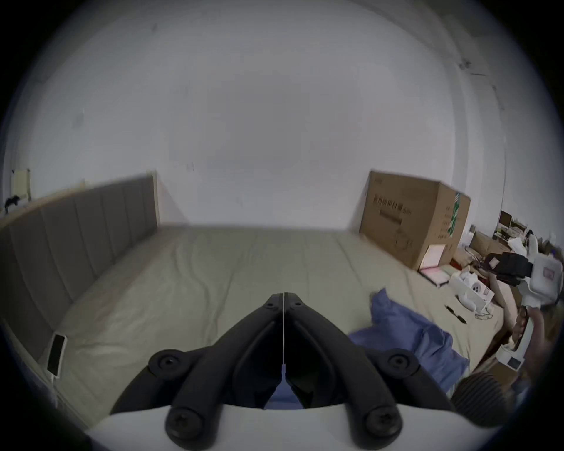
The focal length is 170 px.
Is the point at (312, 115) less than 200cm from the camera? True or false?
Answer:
true
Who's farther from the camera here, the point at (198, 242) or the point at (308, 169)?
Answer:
the point at (308, 169)
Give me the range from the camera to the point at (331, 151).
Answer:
102.7cm
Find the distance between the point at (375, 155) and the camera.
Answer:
107.4cm
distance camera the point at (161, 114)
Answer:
75.7cm
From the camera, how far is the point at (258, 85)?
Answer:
81.4cm
